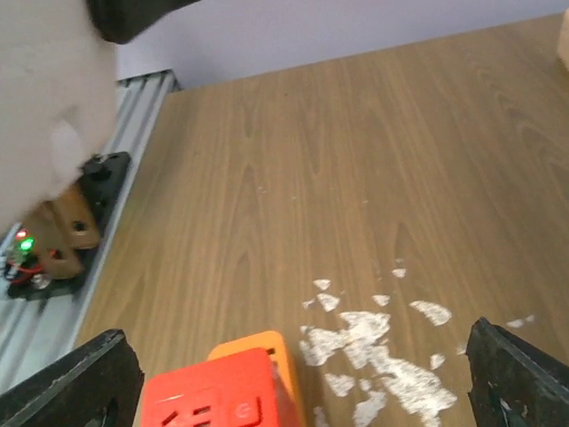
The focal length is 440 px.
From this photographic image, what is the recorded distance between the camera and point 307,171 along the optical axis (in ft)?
1.416

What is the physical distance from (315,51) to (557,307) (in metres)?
0.495

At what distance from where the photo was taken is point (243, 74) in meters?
0.673

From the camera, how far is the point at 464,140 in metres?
0.414

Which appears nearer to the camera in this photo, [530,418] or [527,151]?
[530,418]

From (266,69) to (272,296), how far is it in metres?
0.438

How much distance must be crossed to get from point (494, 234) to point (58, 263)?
0.366 metres

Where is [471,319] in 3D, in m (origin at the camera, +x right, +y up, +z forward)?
(0.124, -0.071, 0.284)

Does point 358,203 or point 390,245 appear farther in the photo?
point 358,203

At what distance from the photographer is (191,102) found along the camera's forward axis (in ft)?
1.947

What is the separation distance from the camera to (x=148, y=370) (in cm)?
31.2

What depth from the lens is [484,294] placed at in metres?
0.295

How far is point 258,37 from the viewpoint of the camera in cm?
63.2

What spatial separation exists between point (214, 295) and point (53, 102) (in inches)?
11.17

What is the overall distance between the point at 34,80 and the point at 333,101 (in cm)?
47.3

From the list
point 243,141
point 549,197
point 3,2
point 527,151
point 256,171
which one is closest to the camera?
point 3,2

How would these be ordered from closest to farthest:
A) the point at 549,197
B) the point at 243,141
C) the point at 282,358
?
the point at 282,358
the point at 549,197
the point at 243,141

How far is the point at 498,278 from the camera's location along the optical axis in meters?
0.301

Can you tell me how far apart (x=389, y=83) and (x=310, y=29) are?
17.6 centimetres

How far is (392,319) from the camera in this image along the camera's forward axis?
29.7 centimetres

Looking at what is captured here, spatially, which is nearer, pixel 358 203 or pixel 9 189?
pixel 9 189

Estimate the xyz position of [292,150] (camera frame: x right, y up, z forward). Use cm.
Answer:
(0.9, 6.8, 46.4)

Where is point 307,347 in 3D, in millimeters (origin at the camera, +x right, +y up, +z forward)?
(16, -91, 297)
